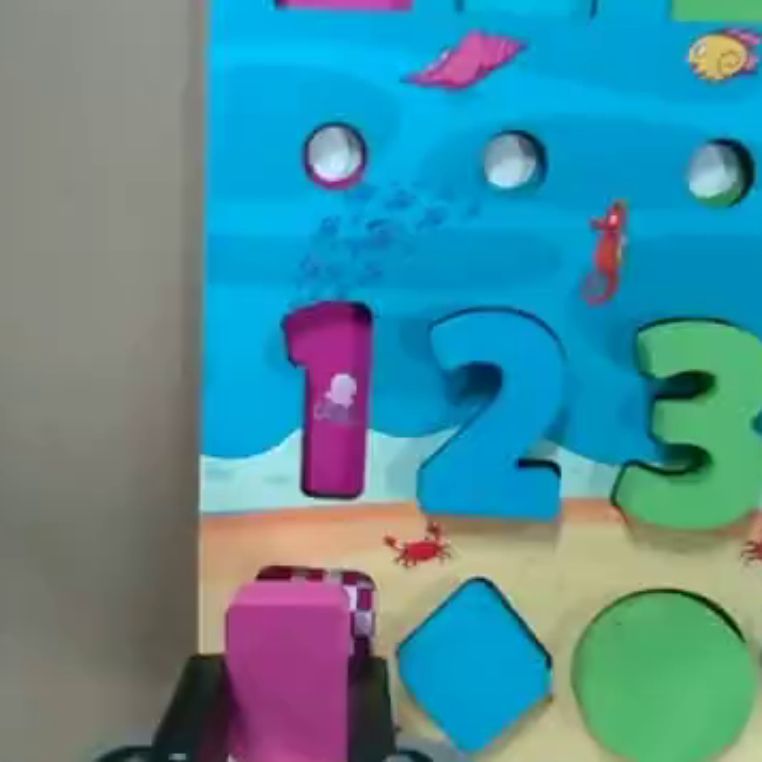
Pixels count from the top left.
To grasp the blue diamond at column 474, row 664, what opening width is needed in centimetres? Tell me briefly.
Somewhere near 2.7 cm.
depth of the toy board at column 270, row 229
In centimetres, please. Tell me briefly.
It's 15.7 cm away.
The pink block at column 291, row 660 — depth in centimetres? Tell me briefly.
I'd say 14.8 cm.
